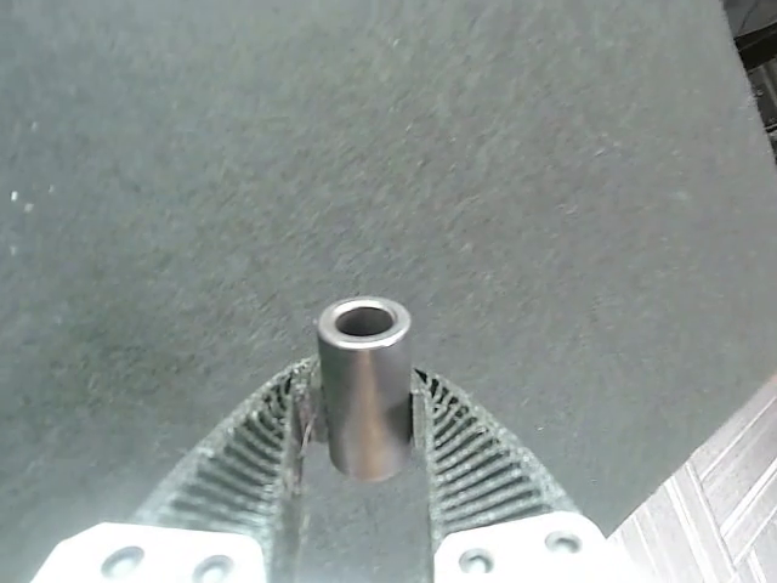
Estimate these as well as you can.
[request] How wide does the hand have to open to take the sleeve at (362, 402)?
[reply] 18 mm
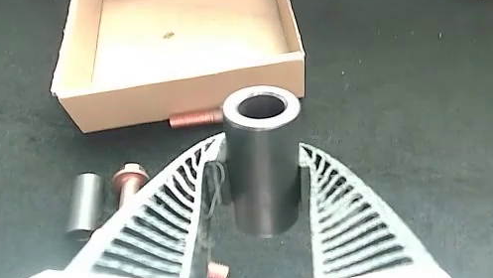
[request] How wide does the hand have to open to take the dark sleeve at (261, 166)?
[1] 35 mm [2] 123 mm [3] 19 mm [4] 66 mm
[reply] [3] 19 mm
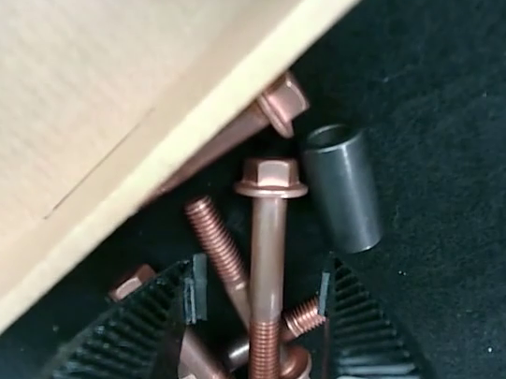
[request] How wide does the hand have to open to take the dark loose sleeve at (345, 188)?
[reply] 18 mm
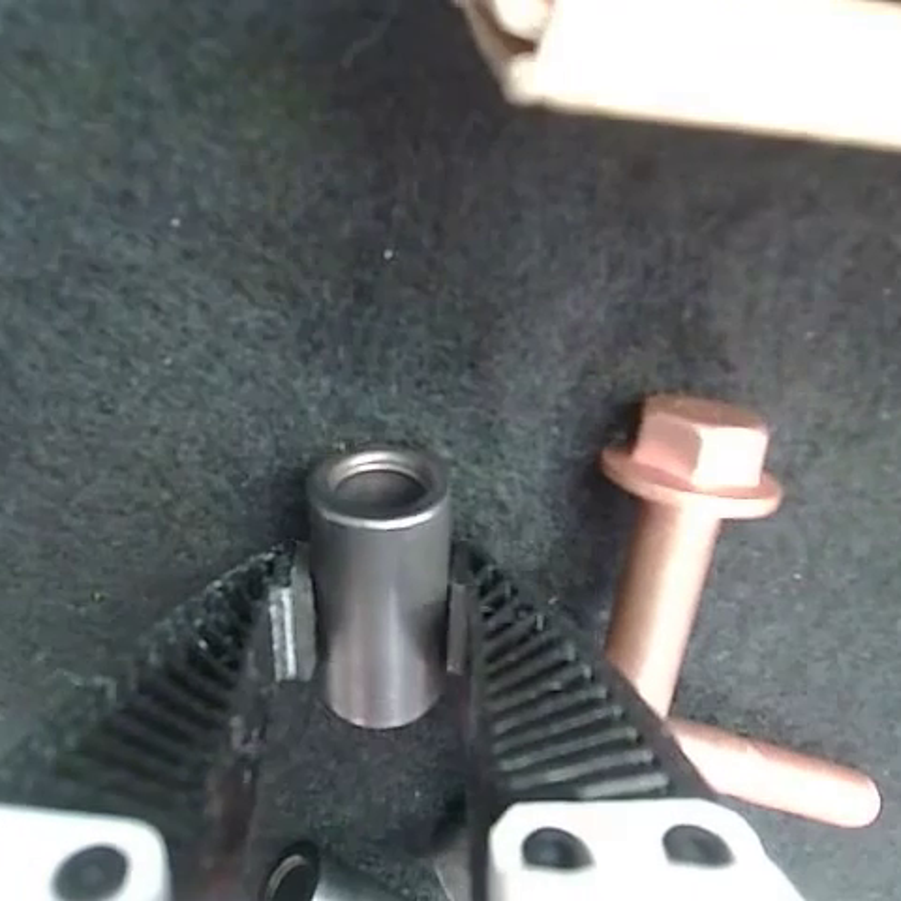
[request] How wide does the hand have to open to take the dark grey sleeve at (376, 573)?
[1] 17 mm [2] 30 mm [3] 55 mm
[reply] [1] 17 mm
